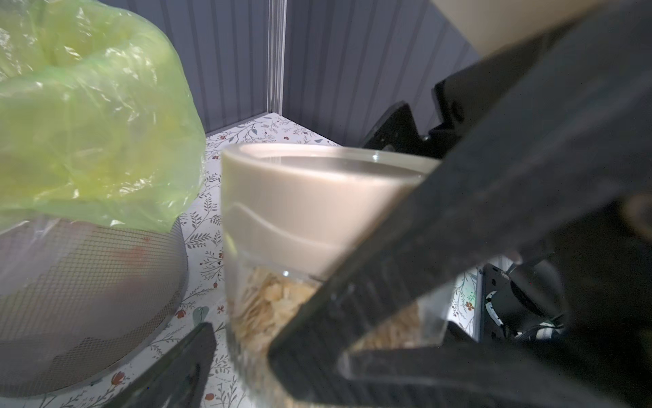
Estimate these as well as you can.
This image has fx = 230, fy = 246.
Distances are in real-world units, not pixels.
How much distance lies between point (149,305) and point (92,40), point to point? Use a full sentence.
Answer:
In the real scene, point (149,305) and point (92,40) are separated by 26.3 cm, point to point.
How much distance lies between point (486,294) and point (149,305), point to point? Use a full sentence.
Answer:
In the real scene, point (486,294) and point (149,305) are separated by 52.1 cm, point to point.
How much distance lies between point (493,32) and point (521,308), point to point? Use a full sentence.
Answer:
In the real scene, point (493,32) and point (521,308) are separated by 41.4 cm, point to point.
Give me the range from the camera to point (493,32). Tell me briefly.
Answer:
The distance from the camera to point (493,32) is 7.2 cm.
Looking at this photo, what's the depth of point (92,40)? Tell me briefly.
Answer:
Point (92,40) sits 20.5 cm from the camera.
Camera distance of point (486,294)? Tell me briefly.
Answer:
Along the camera's viewing axis, point (486,294) is 41.0 cm out.
